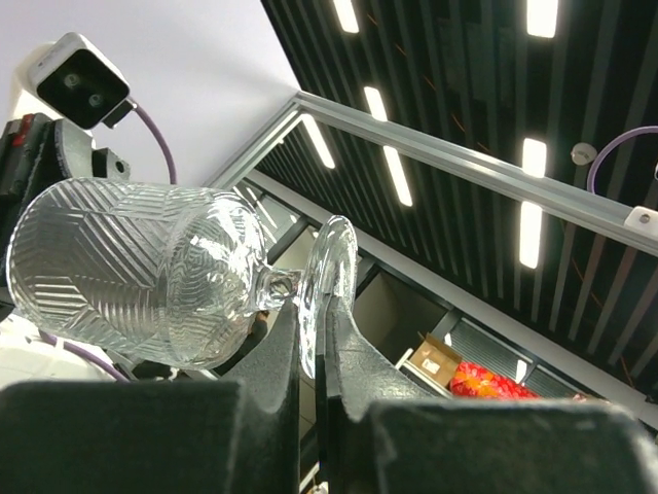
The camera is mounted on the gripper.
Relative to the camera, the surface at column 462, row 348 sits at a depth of 3.96 m.
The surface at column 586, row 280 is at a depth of 2.86 m.
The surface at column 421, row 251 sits 4.15 m from the camera.
